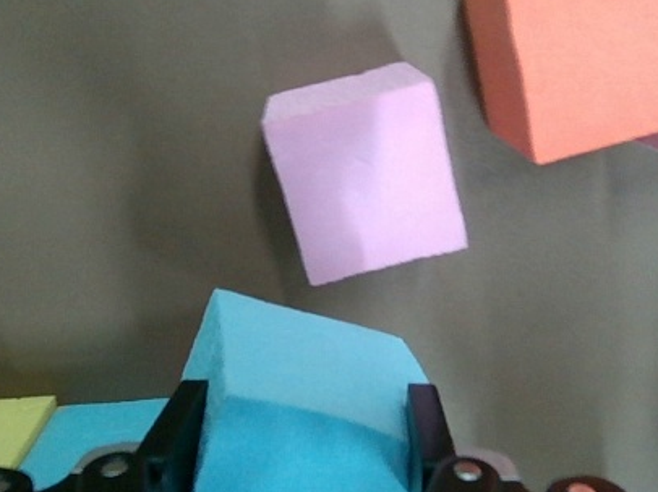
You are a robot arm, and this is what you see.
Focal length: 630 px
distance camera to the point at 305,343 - 6.6 in
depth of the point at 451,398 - 12.7 in
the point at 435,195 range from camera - 8.7 in
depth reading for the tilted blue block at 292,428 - 5.3 in
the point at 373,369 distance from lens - 6.6 in
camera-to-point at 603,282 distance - 11.9 in
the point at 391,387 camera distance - 6.3 in
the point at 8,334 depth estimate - 11.8 in
